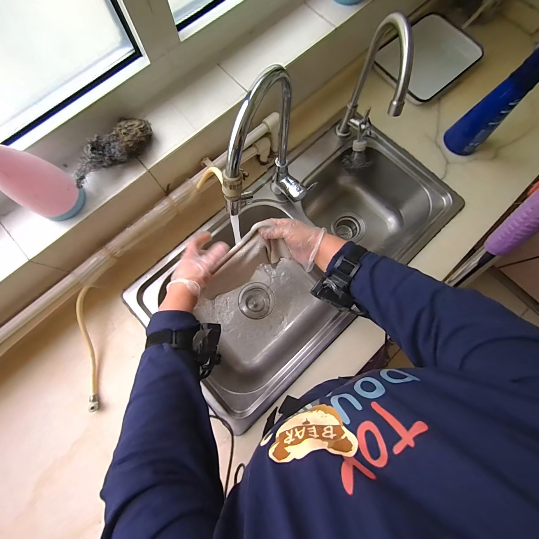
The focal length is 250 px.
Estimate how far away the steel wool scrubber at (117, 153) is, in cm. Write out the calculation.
Edge pixels: (74, 175), (152, 130)
True size ≈ 15.9 cm
Size in the image = √((152 − 74)² + (175 − 130)²) = 90 px
Depth = focal length × true size / size in the image = 250 × 15.9 / 90 = 44.2 cm
